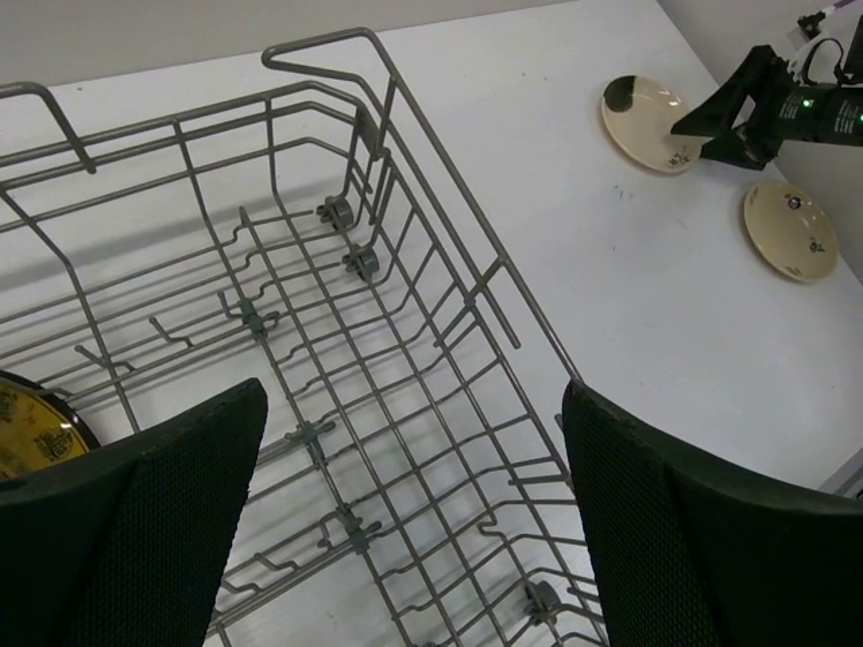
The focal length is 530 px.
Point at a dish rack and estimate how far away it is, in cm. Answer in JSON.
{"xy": [175, 268], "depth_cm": 45.8}
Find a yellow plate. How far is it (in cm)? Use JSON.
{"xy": [43, 434], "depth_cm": 35.5}
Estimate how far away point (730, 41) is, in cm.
77.1
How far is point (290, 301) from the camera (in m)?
0.475
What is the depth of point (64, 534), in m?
0.069
